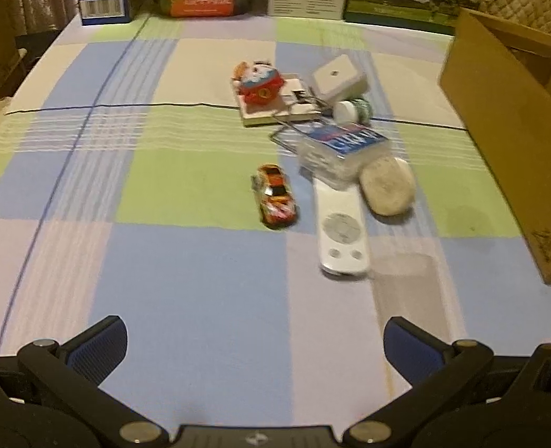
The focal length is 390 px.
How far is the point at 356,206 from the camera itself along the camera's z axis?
33.8cm

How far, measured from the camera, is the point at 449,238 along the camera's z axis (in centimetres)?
34.4

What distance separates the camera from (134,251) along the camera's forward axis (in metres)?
0.302

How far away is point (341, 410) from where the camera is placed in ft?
0.784

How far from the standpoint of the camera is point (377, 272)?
313mm

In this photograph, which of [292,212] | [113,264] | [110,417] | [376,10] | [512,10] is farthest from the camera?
[512,10]

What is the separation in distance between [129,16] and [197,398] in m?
0.581

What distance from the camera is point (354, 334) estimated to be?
276mm

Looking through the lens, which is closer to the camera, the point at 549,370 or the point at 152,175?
the point at 549,370

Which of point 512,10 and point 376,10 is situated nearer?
point 376,10

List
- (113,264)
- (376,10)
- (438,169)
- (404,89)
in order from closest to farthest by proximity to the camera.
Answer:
(113,264) → (438,169) → (404,89) → (376,10)

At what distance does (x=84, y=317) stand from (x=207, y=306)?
0.093m

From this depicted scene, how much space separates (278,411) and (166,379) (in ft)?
0.255

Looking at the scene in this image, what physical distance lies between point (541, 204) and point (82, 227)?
0.428 meters

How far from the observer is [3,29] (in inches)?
36.65

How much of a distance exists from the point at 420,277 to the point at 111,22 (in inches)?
23.29

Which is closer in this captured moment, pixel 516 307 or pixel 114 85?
pixel 516 307

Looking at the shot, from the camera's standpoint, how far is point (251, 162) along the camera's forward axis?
37.9 cm

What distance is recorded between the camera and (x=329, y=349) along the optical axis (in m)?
0.267

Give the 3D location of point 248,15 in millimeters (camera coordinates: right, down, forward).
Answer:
(-42, -348, 590)

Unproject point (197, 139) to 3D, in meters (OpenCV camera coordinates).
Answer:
(-0.080, -0.087, 0.392)

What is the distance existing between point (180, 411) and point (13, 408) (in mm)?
194

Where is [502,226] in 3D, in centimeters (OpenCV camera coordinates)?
(23.7, 0.2, 36.1)
